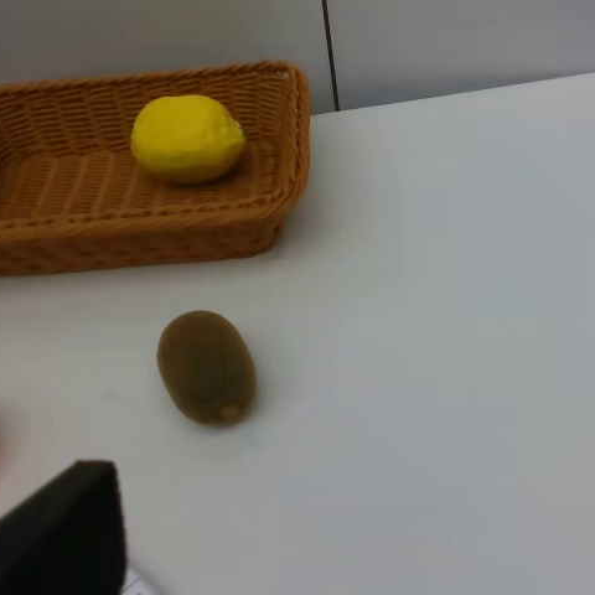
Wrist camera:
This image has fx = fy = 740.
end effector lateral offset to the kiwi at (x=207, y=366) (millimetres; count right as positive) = -89
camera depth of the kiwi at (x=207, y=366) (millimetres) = 432
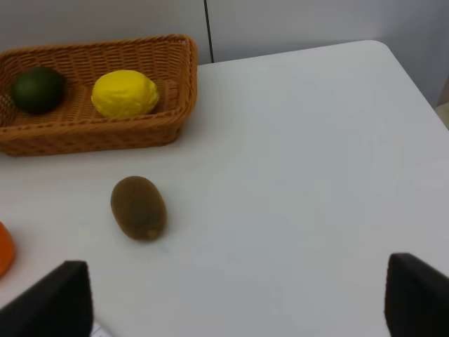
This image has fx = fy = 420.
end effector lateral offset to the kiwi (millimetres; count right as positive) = -90
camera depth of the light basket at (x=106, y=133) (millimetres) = 503
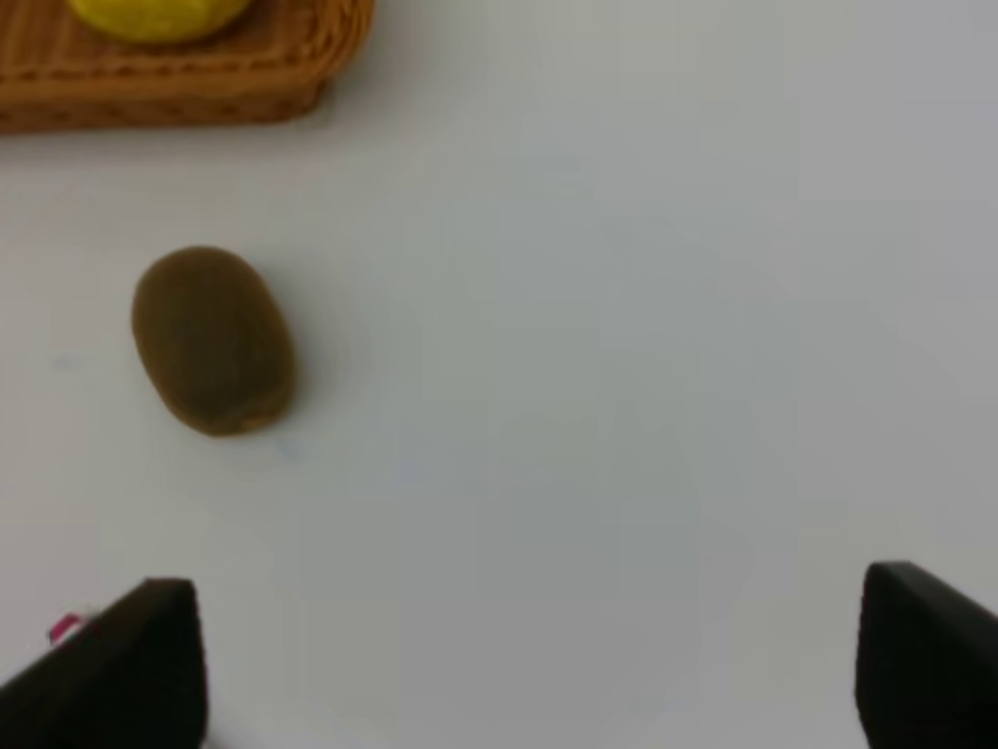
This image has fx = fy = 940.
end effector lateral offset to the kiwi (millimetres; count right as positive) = -107
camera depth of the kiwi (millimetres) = 344
